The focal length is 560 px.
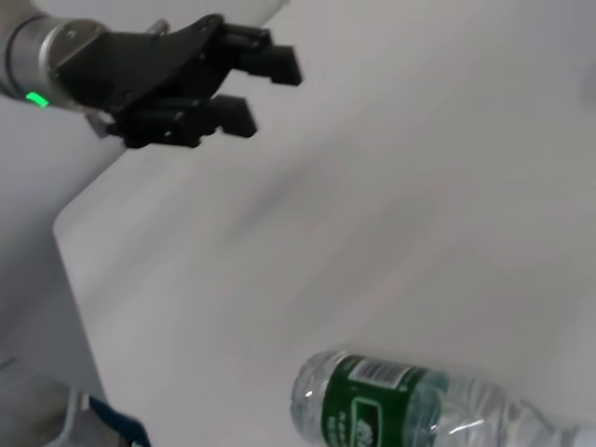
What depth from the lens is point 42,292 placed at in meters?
0.86

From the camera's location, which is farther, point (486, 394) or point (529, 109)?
point (529, 109)

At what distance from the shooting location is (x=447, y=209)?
17.75 inches

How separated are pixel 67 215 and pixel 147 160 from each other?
5.53 inches

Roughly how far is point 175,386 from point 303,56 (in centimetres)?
44.1

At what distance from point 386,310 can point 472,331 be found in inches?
2.71

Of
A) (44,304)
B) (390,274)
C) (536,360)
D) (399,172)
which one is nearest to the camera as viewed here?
(536,360)

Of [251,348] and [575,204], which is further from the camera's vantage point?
[251,348]

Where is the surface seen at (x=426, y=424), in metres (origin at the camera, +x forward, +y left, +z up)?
(0.298, -0.064, -0.105)

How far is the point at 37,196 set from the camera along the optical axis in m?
0.79

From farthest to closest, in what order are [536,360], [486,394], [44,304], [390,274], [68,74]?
[44,304] → [390,274] → [68,74] → [536,360] → [486,394]

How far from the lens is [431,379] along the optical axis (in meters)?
0.31

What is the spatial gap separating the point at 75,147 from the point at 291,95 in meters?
0.33

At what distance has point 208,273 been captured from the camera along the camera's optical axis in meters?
0.56

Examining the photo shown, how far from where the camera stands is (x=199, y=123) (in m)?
0.35

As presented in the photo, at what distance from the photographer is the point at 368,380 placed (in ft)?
1.06

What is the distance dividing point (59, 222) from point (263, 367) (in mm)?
479

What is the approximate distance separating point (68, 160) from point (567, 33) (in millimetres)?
638

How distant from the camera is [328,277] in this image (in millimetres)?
474

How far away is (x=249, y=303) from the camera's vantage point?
505mm

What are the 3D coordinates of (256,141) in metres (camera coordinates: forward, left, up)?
(0.662, 0.056, 0.099)

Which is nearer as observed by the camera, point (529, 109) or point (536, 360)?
point (536, 360)

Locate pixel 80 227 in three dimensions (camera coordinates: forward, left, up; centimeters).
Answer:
(75.4, 29.7, -0.4)
